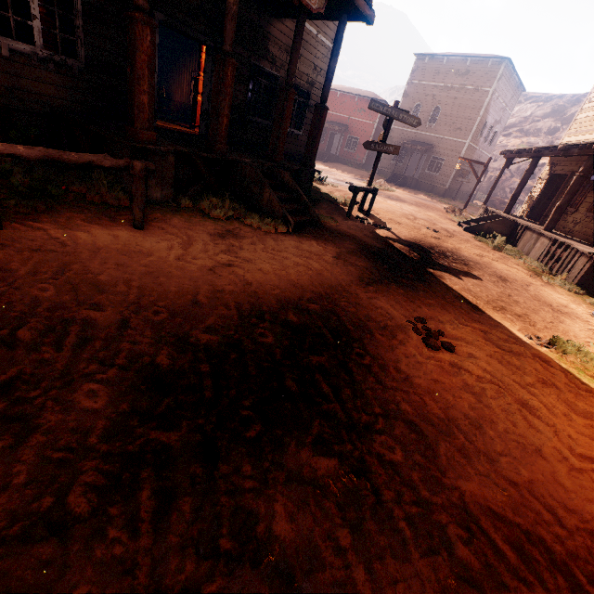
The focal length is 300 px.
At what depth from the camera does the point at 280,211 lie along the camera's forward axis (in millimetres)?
6277

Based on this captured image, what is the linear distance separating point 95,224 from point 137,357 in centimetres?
288

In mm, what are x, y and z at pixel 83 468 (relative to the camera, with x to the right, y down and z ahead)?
(-1087, 870, 1509)

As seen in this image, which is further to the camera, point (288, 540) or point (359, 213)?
point (359, 213)

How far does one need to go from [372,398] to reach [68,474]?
2.03m

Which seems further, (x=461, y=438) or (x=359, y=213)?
(x=359, y=213)

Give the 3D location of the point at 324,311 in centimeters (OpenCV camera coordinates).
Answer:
(33, 17, 358)

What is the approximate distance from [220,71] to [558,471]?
7.35 m

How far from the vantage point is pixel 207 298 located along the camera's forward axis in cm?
317

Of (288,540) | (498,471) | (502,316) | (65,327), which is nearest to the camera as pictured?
(288,540)

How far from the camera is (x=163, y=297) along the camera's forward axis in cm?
300

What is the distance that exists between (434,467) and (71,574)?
80.2 inches

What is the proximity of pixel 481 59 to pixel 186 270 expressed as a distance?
3362 centimetres

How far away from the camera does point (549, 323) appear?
5191mm

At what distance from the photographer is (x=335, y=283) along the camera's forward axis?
4375 mm

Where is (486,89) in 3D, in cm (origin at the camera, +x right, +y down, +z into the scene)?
(1607, -1756, 2514)

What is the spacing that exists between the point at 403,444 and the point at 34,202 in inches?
209

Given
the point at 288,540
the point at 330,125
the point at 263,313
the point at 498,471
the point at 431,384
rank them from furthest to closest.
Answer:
the point at 330,125 > the point at 263,313 > the point at 431,384 > the point at 498,471 > the point at 288,540

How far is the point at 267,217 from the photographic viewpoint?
652cm

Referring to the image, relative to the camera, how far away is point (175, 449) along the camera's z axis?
5.64 ft

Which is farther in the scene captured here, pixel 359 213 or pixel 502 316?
pixel 359 213

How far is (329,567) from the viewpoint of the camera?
1.40m

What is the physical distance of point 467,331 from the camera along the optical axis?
13.3ft
